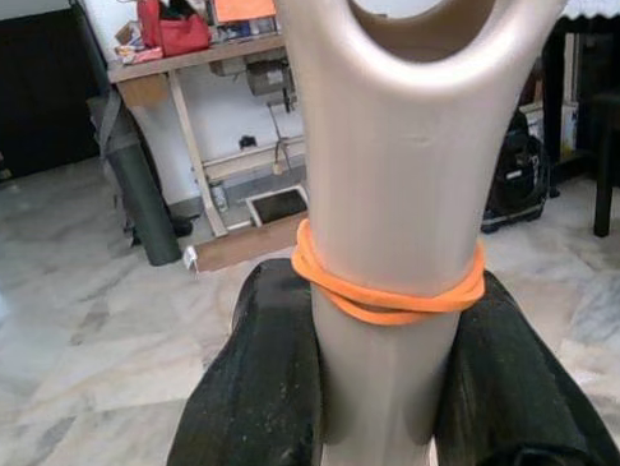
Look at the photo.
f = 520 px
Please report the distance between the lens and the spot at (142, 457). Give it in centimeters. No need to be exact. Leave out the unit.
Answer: 115
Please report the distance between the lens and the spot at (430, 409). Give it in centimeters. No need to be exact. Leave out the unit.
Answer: 8
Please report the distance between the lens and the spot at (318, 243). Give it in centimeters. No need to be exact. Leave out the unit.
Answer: 6
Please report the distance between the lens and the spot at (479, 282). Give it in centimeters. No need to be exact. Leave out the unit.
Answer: 7
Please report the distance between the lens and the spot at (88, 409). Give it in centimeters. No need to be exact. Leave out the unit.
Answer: 133
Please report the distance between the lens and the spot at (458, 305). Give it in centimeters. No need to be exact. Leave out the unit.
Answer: 6
